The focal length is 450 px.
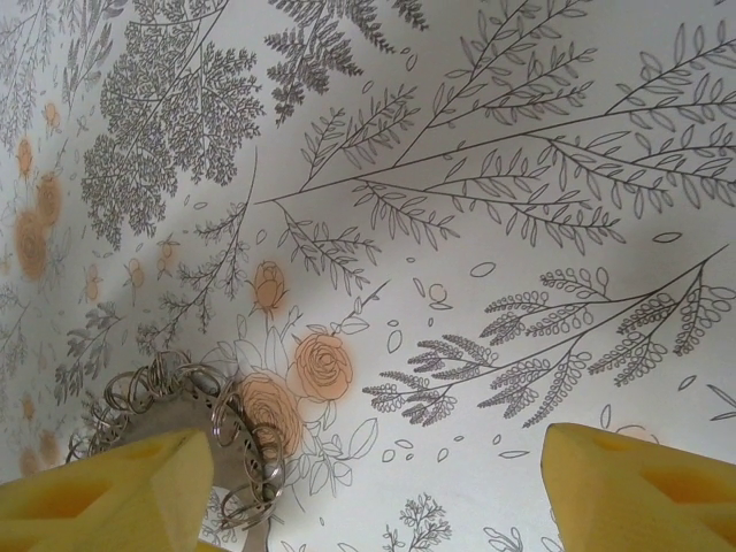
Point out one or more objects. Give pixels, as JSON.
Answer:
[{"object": "keyring", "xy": [190, 401]}]

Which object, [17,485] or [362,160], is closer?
[17,485]

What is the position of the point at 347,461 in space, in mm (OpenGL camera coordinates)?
(-9, -70, -170)

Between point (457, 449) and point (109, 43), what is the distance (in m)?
0.248

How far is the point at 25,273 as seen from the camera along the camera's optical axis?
299 millimetres

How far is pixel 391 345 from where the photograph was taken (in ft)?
0.506

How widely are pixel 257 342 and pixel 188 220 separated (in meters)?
0.066

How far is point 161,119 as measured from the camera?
207 mm

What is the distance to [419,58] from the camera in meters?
0.139

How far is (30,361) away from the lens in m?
0.309

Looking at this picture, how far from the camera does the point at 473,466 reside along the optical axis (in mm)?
143

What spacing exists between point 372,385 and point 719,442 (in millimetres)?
99

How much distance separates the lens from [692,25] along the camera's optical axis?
0.103 meters

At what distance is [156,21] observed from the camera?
20.2 cm

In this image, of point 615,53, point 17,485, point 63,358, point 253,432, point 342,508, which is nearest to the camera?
point 17,485

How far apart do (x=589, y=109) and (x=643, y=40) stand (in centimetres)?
1.9

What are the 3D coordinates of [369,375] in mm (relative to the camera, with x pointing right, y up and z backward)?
(-1, -36, -160)

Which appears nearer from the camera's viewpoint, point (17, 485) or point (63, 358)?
point (17, 485)
